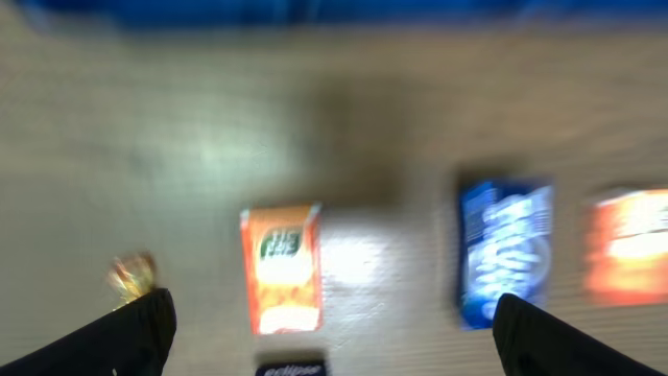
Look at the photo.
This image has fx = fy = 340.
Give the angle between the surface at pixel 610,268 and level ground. around 1°
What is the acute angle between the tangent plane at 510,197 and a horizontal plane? around 25°
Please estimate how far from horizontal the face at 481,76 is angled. around 0°
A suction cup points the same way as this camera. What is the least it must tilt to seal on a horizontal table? around 9°
